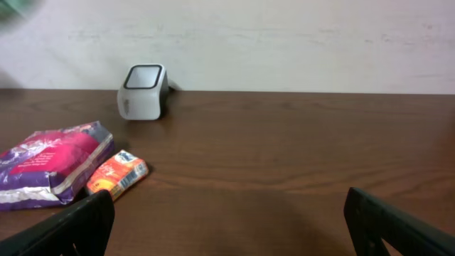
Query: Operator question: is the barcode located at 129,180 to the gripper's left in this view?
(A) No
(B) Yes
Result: B
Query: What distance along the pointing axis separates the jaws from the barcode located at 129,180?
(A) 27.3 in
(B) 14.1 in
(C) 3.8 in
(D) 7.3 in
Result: D
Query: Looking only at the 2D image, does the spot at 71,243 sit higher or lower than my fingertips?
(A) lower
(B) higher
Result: A
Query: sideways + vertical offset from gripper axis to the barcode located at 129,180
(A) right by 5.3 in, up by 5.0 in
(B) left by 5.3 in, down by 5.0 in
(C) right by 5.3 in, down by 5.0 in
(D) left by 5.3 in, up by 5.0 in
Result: B
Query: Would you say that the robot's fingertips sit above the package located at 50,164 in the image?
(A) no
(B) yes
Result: A
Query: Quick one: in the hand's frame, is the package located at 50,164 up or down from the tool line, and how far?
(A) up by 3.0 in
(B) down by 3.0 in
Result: B
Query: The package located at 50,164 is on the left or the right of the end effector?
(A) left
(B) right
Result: A
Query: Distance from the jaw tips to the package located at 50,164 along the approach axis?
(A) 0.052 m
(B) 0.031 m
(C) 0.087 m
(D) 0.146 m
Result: D
